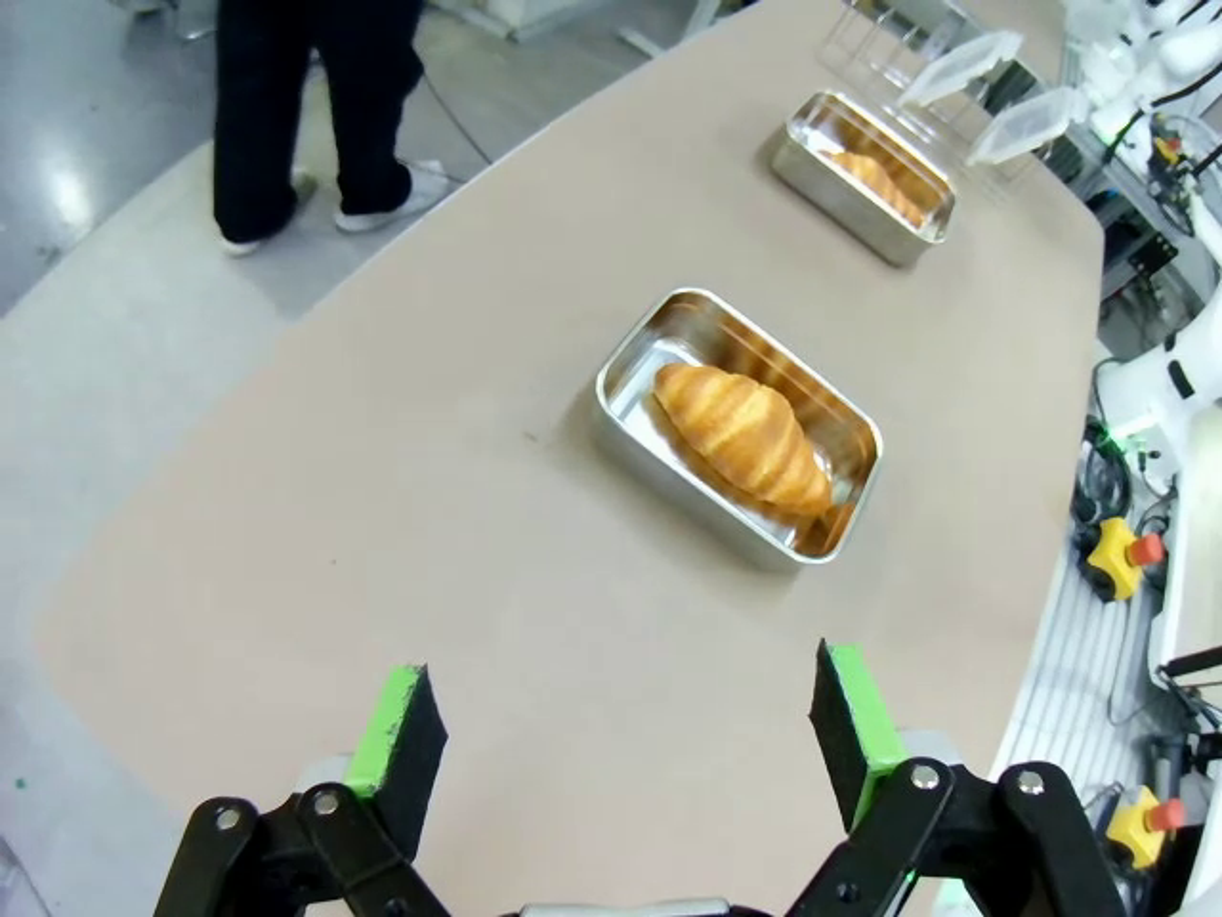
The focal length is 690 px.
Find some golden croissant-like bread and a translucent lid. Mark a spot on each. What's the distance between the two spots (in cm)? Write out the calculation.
Golden croissant-like bread: pixel (739, 425), depth ≈ 44.0 cm
Translucent lid: pixel (974, 58), depth ≈ 63.1 cm
Difference in the image plane ≈ 56.7 cm
Depth difference = 63.1 − 44.0 = 19.1 cm
Straight-line distance = √(difference in the image plane² + depth difference²) = √(56.7² + 19.1²) = 59.8 cm
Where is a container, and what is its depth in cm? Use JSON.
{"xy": [694, 325], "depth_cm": 46.6}
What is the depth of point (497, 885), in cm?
33.4
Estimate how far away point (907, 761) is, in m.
0.10
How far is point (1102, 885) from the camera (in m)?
0.06
